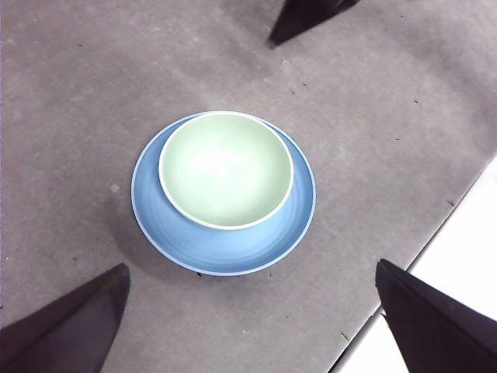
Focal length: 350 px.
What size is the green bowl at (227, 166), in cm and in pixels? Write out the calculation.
True size ≈ 14.4 cm
Opposite edges: (158, 170), (293, 170)
Apparent size = 293 - 158 = 135 px
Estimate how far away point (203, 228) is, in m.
0.380
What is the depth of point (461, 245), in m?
0.420
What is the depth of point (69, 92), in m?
0.446
